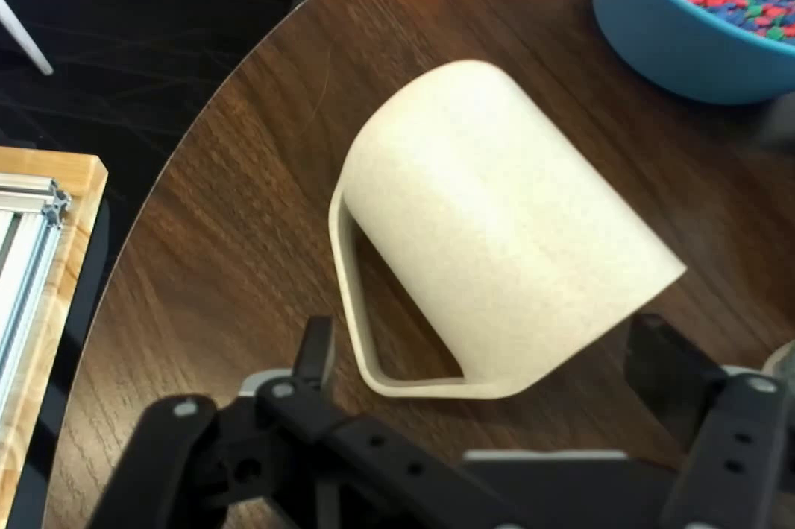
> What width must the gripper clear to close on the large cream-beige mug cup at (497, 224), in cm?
11 centimeters
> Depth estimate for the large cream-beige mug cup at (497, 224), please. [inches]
6 inches
